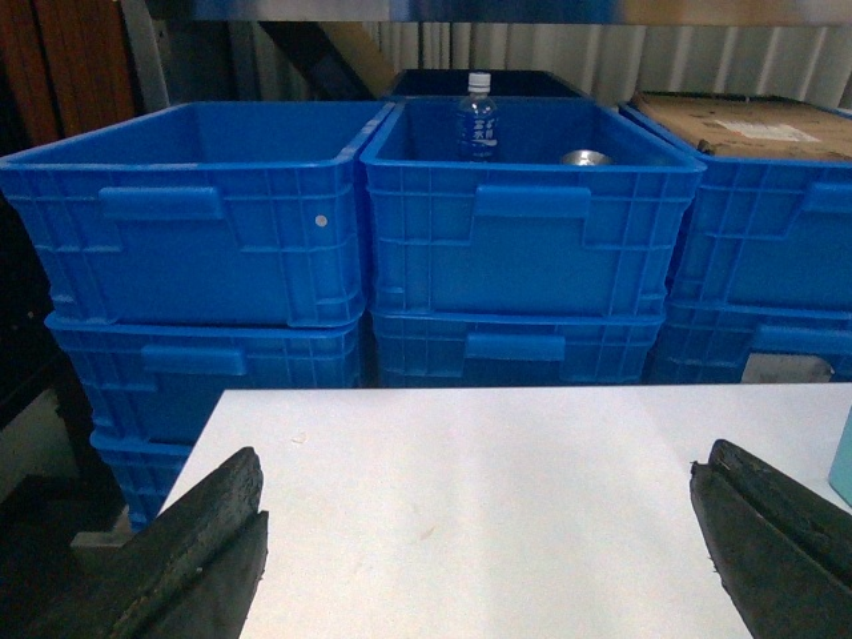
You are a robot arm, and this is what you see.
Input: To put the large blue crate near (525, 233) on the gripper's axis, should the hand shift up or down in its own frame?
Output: down
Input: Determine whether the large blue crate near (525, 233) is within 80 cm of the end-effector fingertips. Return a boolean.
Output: true
